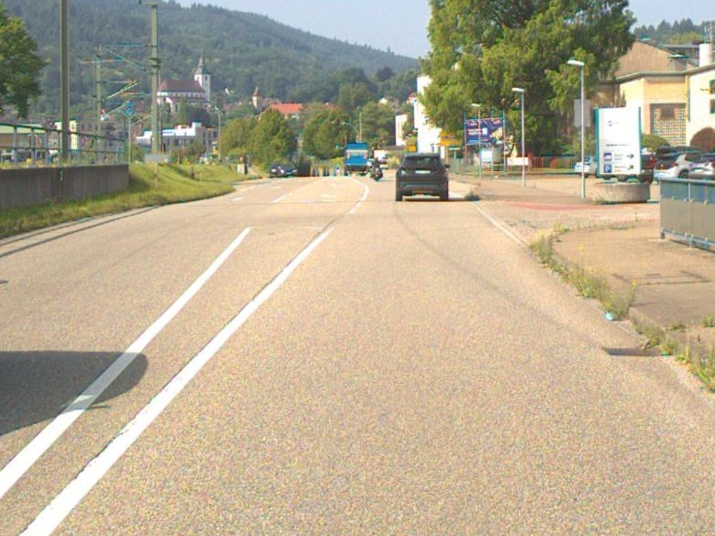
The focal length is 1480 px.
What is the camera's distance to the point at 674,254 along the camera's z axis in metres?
22.0

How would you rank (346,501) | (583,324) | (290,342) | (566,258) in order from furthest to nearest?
1. (566,258)
2. (583,324)
3. (290,342)
4. (346,501)

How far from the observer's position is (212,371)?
11002 mm

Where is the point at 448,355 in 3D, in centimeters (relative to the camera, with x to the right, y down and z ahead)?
(74, 67, 1214)

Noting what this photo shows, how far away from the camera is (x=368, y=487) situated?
7.23 meters

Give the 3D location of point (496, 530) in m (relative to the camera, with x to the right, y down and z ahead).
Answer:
(0.60, 1.07, 6.45)

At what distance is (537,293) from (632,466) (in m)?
10.2

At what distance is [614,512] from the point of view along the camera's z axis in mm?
6714

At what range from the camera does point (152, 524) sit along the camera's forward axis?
6.56 meters

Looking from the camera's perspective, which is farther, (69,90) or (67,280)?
(69,90)

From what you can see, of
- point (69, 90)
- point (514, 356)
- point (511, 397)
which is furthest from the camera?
point (69, 90)

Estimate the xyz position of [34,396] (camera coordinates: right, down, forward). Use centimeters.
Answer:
(-213, 80, 992)

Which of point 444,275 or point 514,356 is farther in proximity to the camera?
point 444,275

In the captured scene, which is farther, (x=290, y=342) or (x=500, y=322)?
(x=500, y=322)

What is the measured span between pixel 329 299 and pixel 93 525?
412 inches

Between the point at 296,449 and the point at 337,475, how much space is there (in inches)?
27.7

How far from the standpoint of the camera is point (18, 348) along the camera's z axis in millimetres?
12402

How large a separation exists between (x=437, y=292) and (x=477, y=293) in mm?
496

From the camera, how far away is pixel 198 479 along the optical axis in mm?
7409

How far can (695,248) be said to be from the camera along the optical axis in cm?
2221

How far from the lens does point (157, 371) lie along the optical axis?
11114 millimetres

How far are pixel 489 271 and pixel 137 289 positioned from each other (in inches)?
215

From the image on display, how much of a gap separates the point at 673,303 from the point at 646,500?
822cm
